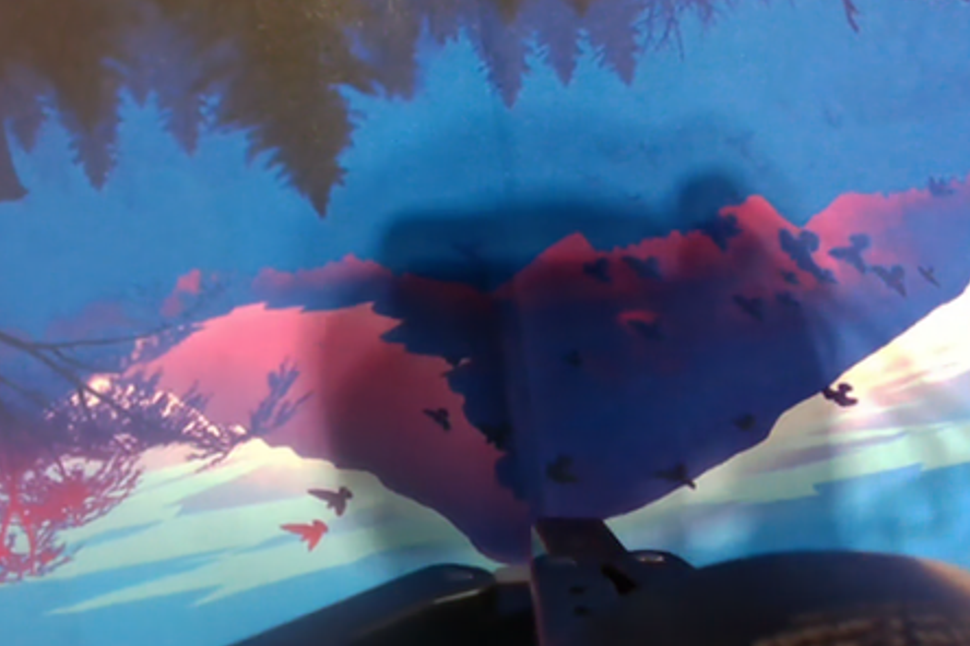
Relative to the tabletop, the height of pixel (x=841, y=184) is 0.000 m.
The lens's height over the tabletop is 0.407 m.
